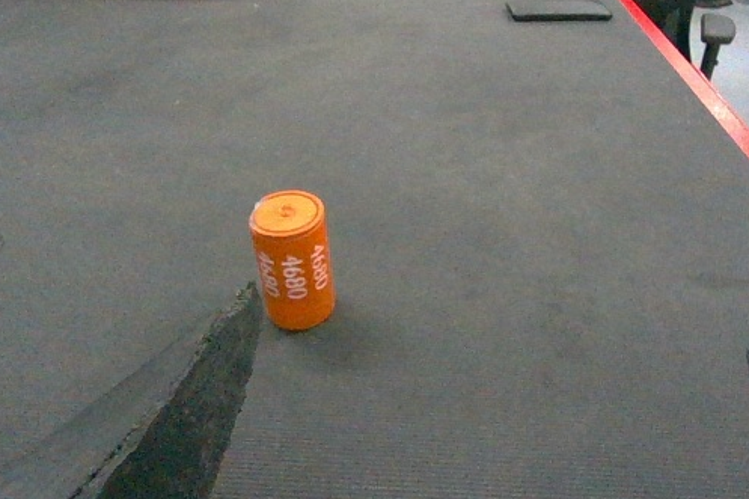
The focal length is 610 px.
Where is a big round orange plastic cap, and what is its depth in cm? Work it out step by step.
Pixel: (290, 211)
Opposite edges: (253, 213), (321, 213)
Apparent size = 321 − 253 = 68 px
Physical size ≈ 4.0 cm
Distance = focal length × physical size / apparent size = 610 × 4.0 / 68 = 35.9 cm
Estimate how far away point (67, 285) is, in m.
0.420
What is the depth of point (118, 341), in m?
0.378
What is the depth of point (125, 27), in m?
0.924
